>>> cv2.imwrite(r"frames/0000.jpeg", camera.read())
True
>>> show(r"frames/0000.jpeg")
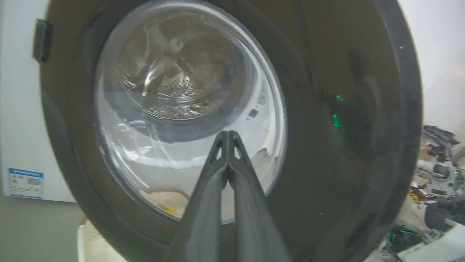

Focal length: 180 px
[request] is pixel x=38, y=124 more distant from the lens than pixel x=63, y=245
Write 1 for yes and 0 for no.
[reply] 0
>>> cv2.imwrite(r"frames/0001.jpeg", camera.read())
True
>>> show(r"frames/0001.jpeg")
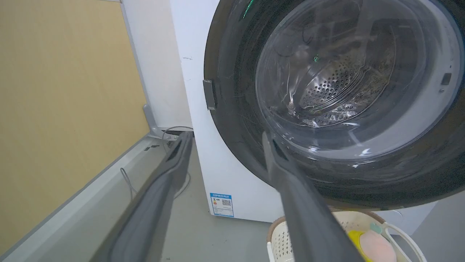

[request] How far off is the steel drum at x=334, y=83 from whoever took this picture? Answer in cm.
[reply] 37.5
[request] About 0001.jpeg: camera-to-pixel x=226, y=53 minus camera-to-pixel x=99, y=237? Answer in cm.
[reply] -28.8
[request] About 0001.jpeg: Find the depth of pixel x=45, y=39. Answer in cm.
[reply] 54.7
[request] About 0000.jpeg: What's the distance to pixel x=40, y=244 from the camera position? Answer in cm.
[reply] 40.2
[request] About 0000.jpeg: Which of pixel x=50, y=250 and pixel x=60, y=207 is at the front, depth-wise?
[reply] pixel x=50, y=250
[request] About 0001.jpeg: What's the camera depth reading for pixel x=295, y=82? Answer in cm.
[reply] 38.7
